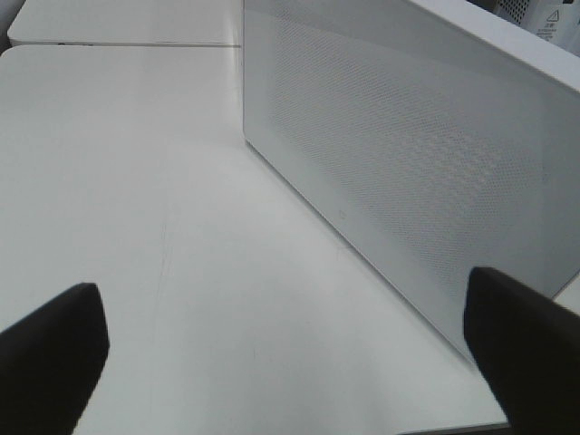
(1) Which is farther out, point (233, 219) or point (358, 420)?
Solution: Point (233, 219)
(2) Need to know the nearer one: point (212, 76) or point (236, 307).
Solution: Point (236, 307)
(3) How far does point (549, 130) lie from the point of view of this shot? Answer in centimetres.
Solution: 23.8cm
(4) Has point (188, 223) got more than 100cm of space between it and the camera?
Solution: No
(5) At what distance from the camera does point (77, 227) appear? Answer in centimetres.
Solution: 45.4cm
